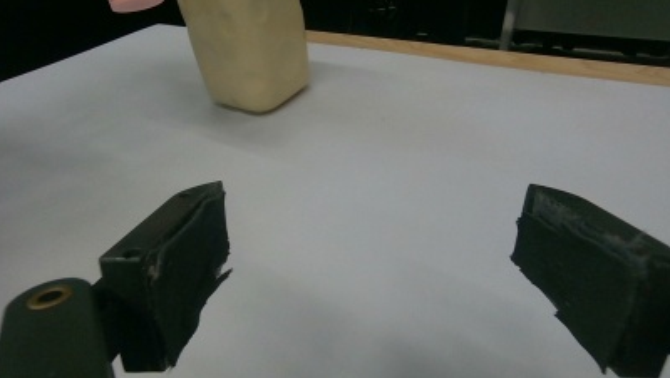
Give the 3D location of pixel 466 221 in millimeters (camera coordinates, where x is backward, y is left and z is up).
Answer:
(-214, -77, -19)

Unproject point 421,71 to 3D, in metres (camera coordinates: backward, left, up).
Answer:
(-0.379, -0.090, 0.124)

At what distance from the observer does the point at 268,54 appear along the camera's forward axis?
0.302 meters

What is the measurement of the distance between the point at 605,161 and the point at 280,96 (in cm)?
25.6

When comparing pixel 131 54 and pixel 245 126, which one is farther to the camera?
pixel 131 54

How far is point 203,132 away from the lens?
0.320 m

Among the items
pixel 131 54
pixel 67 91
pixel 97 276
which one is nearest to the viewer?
pixel 97 276

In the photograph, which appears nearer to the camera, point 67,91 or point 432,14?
point 67,91

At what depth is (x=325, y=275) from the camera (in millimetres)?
195

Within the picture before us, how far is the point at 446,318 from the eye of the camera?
0.170 meters

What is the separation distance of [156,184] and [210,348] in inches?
5.79

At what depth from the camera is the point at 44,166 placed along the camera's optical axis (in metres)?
0.303

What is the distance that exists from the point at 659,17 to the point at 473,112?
1498 millimetres

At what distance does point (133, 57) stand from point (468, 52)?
17.71 inches

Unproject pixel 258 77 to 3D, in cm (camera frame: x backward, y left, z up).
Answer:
(-30.6, 6.4, 9.4)

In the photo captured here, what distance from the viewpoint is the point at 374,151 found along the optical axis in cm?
27.6

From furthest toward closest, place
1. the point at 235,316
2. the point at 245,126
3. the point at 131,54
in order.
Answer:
the point at 131,54 → the point at 245,126 → the point at 235,316

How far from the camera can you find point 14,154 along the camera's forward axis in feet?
1.057

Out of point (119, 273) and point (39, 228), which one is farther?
point (39, 228)

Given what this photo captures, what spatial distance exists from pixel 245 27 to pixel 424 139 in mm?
163

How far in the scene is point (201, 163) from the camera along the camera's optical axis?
286mm

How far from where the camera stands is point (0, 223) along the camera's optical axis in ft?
0.824

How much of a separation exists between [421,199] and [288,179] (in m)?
0.092
